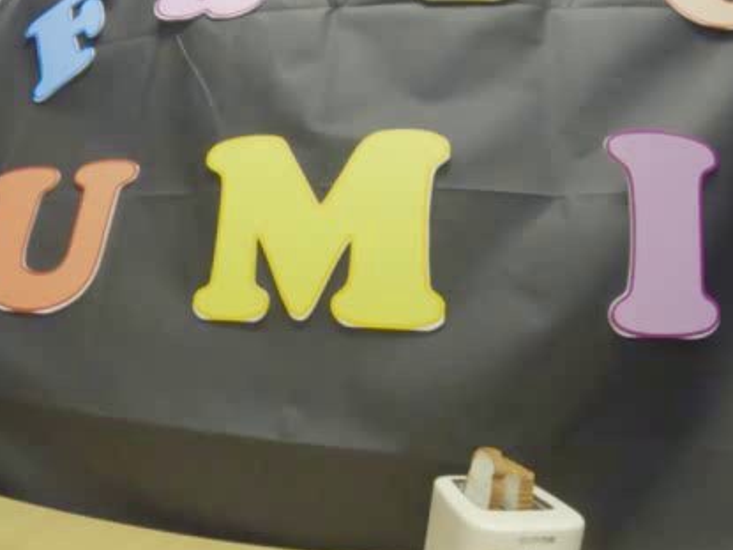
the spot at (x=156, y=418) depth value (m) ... 0.774
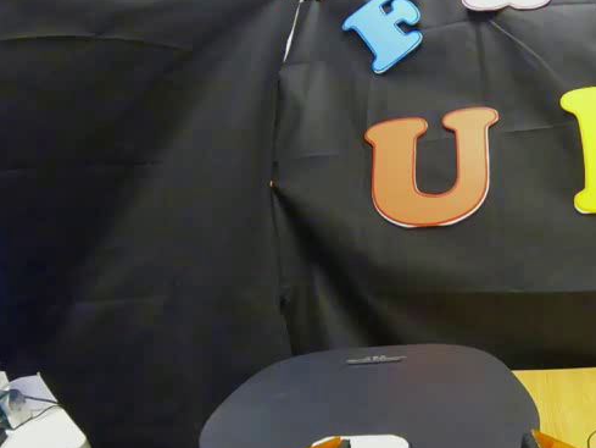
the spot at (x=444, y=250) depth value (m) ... 0.723
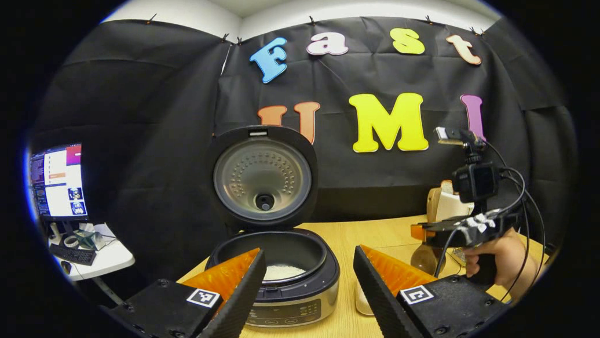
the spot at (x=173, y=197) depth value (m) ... 0.714
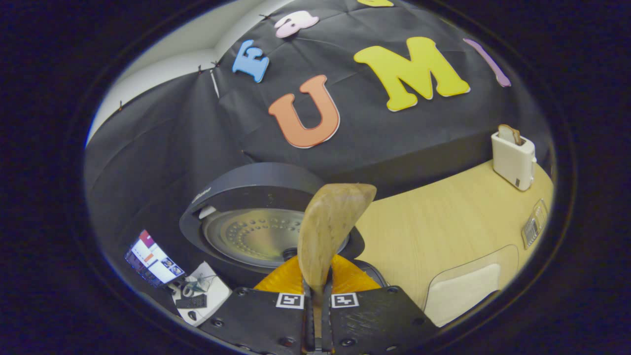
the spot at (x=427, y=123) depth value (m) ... 0.429
